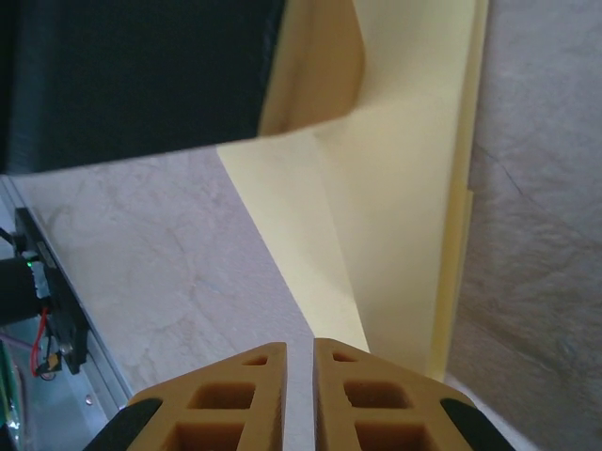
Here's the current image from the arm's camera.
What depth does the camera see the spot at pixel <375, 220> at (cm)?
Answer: 10.1
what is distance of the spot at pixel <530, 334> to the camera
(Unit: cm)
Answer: 8.1
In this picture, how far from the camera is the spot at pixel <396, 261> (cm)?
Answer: 9.9
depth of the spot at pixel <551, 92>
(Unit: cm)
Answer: 7.2
